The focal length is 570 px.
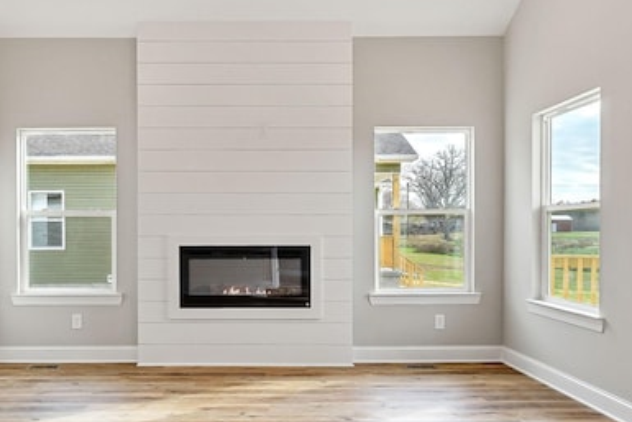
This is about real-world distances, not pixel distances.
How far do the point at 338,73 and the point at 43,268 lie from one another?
3039mm

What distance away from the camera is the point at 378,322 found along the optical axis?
16.3 feet

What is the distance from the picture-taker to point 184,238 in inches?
182

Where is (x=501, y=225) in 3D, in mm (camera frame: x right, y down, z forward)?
(1562, 131, 5078)

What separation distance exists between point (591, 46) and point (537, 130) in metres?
0.85

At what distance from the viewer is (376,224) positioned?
16.4ft

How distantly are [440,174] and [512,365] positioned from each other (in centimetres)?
168

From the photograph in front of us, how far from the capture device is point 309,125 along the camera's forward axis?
475cm

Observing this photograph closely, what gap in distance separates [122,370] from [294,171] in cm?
214

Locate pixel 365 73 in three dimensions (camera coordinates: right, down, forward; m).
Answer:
(0.40, -1.17, 4.97)

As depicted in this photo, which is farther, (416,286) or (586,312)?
(416,286)

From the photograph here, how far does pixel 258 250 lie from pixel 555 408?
2.40 m

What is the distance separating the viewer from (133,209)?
474 centimetres

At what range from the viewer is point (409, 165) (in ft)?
16.7

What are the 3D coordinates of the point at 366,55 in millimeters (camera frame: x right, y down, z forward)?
(417, -1325, 4977)

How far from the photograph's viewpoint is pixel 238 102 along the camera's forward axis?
4.68 m

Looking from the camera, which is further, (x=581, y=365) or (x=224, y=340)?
(x=224, y=340)

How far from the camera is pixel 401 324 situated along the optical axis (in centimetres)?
498

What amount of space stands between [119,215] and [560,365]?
3595 millimetres

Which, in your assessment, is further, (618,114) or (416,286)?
(416,286)

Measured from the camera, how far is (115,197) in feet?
15.7
